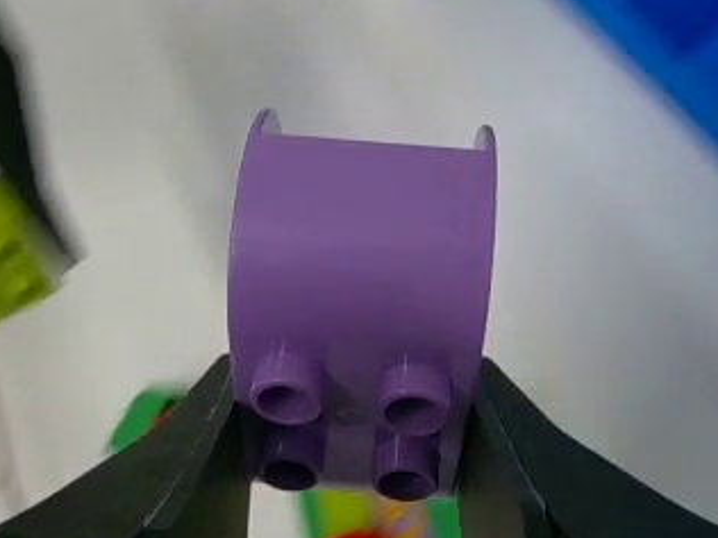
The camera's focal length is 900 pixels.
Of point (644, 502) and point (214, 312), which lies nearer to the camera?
Point (644, 502)

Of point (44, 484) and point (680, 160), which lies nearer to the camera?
Point (680, 160)

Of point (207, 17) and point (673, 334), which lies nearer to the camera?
Point (673, 334)

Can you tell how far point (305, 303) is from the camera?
About 11.0 cm

